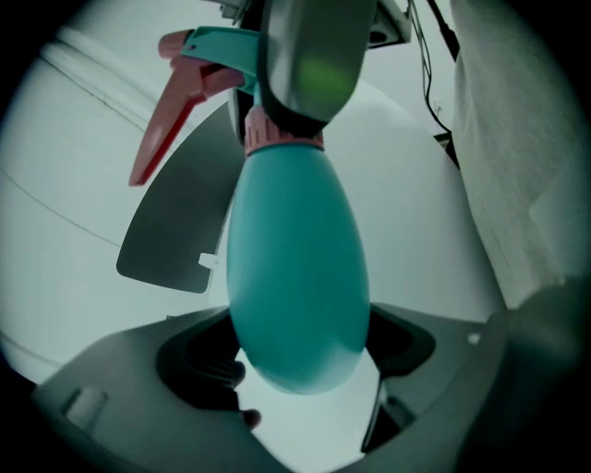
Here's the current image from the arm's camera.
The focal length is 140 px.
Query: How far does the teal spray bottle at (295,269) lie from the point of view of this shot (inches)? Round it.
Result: 2 inches
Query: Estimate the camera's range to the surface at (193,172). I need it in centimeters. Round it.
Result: 34 centimeters
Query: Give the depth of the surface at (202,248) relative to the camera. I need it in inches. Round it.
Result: 14 inches
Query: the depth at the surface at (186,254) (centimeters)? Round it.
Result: 30 centimeters
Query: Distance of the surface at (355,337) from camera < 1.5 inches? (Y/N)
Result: N
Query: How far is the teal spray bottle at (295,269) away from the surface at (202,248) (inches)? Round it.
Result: 15 inches
